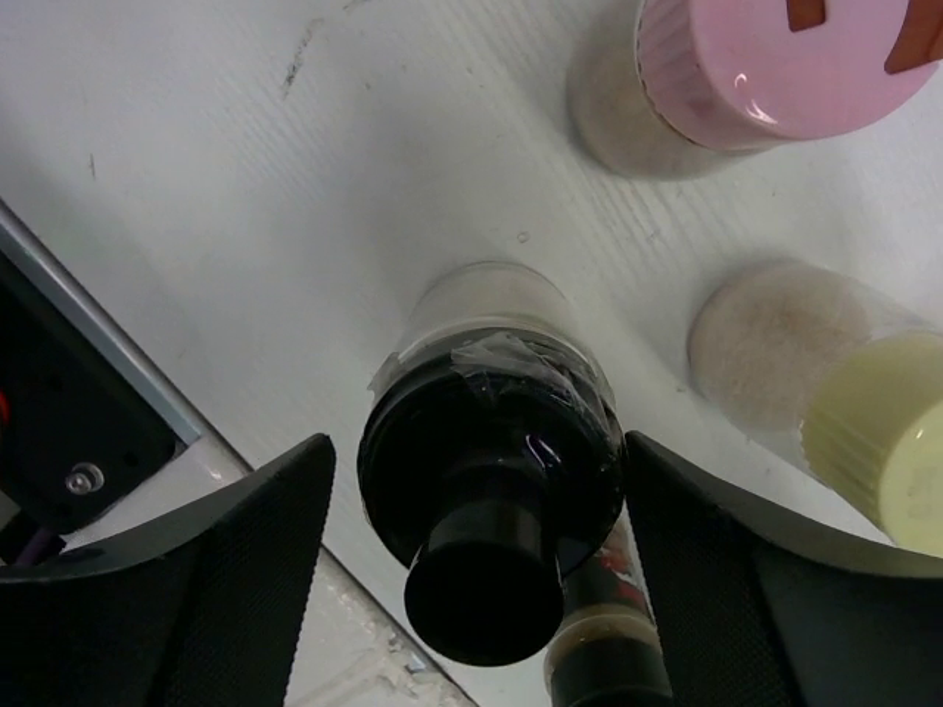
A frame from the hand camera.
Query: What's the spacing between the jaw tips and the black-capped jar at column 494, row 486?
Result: around 2.0 in
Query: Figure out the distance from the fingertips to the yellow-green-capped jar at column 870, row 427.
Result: around 3.6 in
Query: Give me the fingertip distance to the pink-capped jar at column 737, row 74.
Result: around 3.8 in
